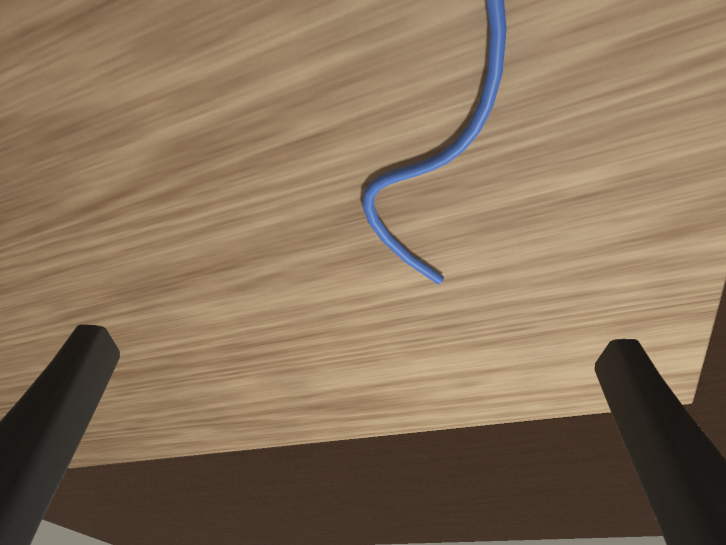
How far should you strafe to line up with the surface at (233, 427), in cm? 13.0 centimetres to the left
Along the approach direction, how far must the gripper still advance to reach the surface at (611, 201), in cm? 13.2 centimetres
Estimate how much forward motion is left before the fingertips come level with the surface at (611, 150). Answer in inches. 5.2 inches
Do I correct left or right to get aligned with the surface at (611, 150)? Right
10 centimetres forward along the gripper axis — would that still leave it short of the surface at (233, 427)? Yes
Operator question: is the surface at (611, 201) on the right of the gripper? Yes
